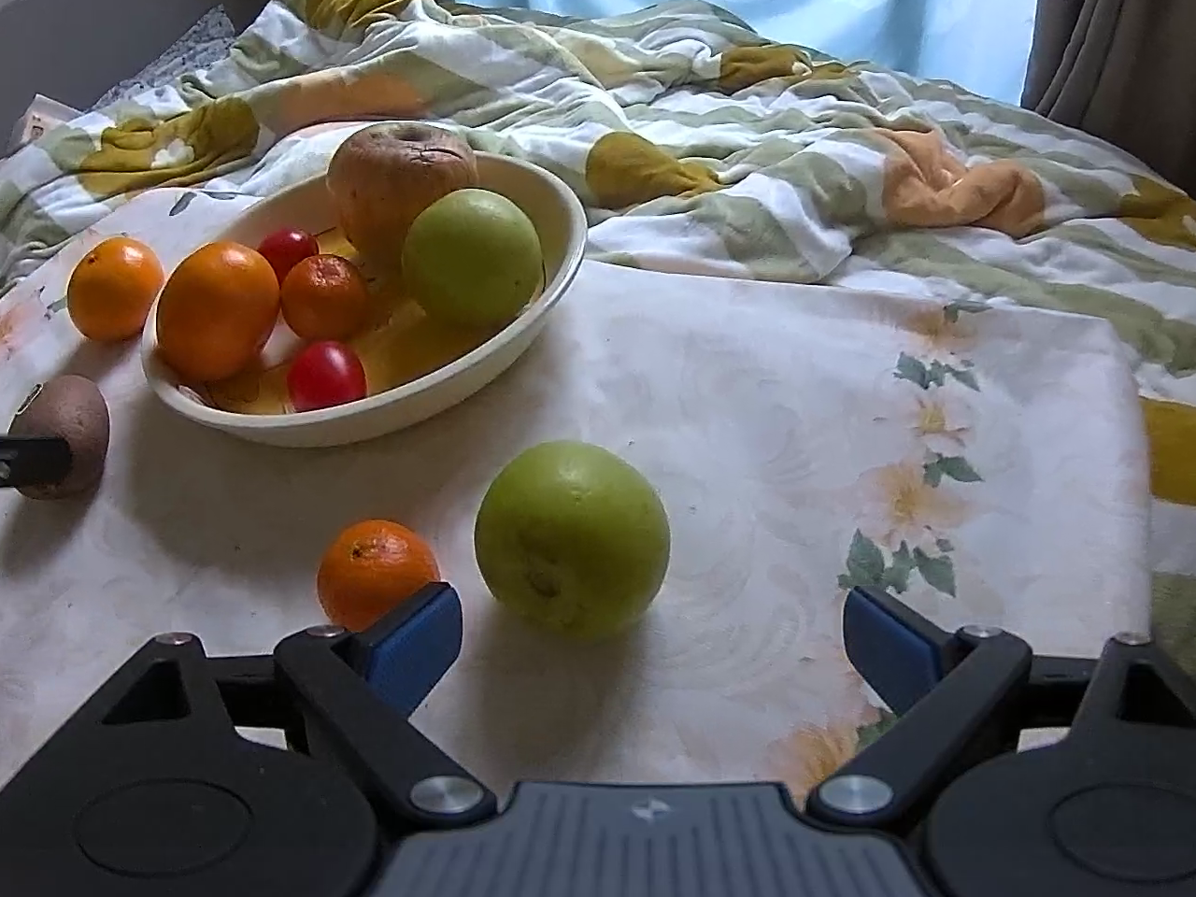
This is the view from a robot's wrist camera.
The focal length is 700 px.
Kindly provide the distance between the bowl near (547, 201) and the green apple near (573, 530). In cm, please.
18.8 cm.
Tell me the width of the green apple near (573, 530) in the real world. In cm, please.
5.0 cm.
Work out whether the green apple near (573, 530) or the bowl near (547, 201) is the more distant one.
The bowl.
